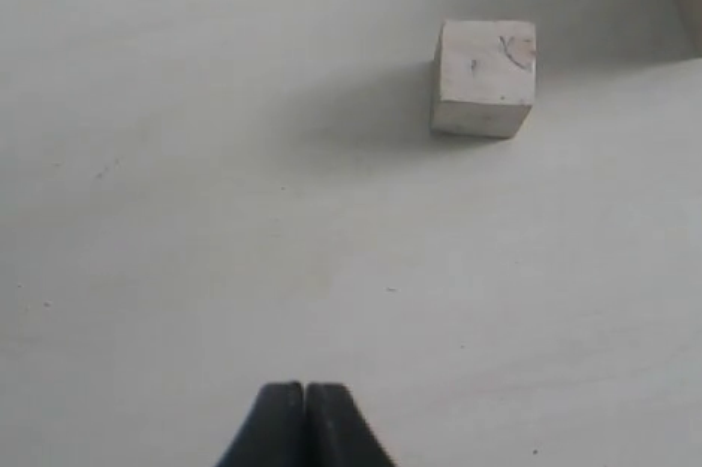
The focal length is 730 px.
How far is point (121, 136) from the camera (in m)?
0.37
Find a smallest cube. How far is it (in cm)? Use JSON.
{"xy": [482, 95], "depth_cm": 31.6}
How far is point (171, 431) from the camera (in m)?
0.33
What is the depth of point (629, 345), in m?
0.33
